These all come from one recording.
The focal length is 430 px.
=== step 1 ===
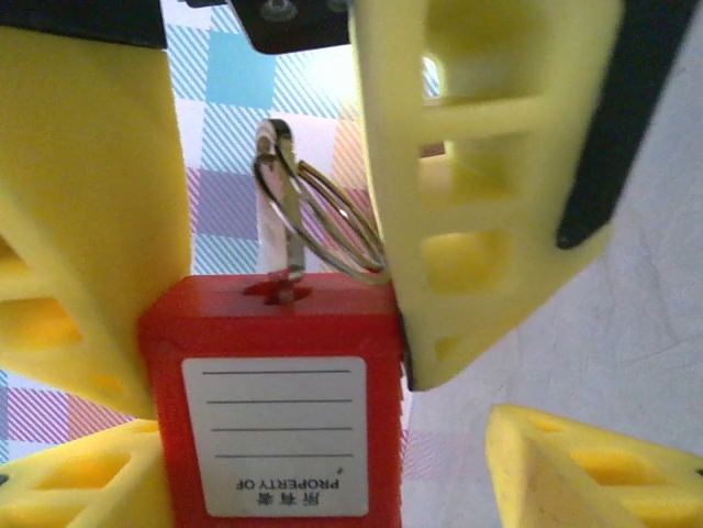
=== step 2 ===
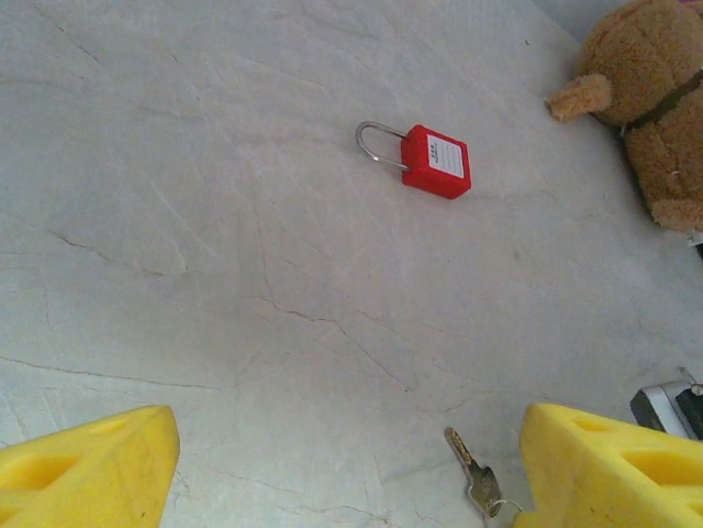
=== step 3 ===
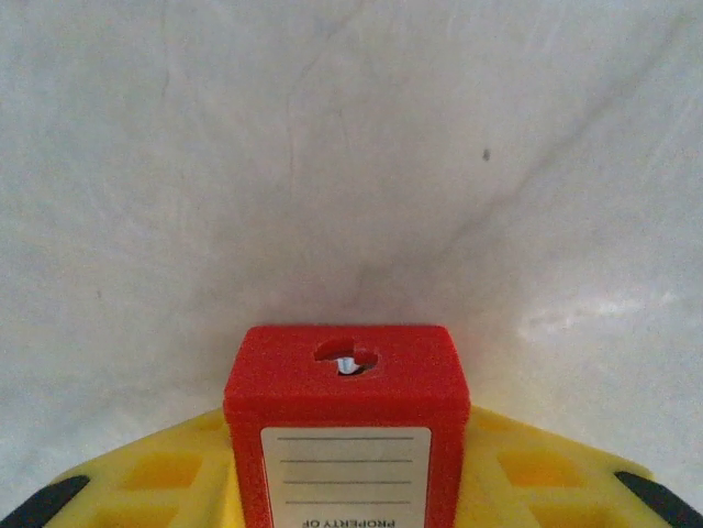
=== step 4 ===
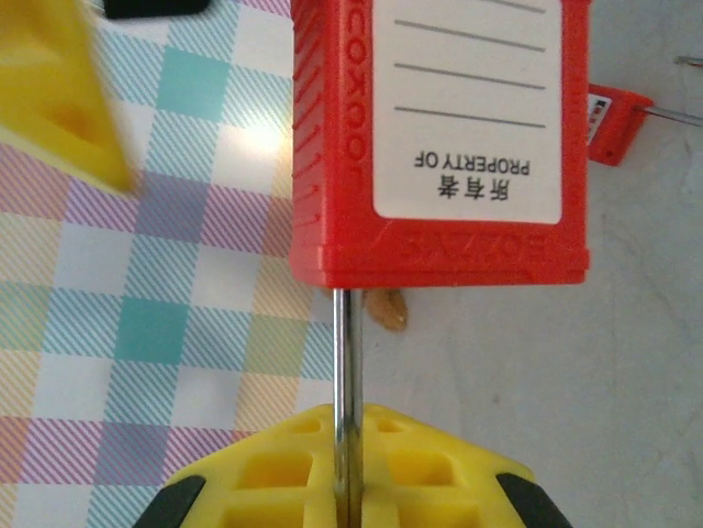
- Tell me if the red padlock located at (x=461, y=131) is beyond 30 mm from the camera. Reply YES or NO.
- YES.
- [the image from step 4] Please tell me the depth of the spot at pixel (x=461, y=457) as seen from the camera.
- The range from the camera to the spot at pixel (x=461, y=457) is 68 mm.
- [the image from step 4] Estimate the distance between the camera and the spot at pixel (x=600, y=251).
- Looking through the camera, the spot at pixel (x=600, y=251) is about 253 mm away.
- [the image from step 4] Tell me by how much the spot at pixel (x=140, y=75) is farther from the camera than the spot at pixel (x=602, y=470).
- The front-to-back separation from the spot at pixel (x=602, y=470) back to the spot at pixel (x=140, y=75) is 358 mm.
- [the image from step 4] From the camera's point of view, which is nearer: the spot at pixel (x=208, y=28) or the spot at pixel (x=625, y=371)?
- Of the spot at pixel (x=208, y=28) and the spot at pixel (x=625, y=371), the shallower in depth is the spot at pixel (x=625, y=371).
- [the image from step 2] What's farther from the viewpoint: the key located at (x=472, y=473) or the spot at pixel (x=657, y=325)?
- Looking at the key located at (x=472, y=473) and the spot at pixel (x=657, y=325), the one further back is the spot at pixel (x=657, y=325).
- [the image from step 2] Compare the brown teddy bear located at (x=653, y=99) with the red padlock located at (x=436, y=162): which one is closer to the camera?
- Measured from the camera, the closer of the brown teddy bear located at (x=653, y=99) and the red padlock located at (x=436, y=162) is the red padlock.
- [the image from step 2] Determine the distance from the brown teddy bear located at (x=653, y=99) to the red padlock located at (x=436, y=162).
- distance from the brown teddy bear located at (x=653, y=99) to the red padlock located at (x=436, y=162) is roughly 288 mm
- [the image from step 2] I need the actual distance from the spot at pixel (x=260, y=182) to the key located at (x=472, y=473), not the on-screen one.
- Going straight from the spot at pixel (x=260, y=182) to the key located at (x=472, y=473) covers 205 mm.
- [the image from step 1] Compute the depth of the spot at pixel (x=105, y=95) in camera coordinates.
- From where the picture was taken, the spot at pixel (x=105, y=95) is about 64 mm away.
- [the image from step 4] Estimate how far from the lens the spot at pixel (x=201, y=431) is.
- Looking through the camera, the spot at pixel (x=201, y=431) is about 621 mm away.
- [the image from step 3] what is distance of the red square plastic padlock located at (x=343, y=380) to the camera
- The red square plastic padlock located at (x=343, y=380) is at a depth of 68 mm.
